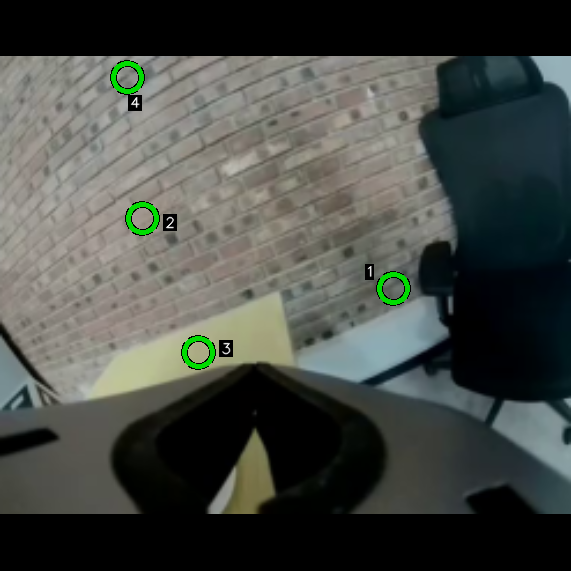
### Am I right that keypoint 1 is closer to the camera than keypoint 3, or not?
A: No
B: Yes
A

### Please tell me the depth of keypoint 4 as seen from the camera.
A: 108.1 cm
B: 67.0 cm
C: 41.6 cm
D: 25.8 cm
C

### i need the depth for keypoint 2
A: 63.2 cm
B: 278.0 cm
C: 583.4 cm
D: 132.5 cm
A

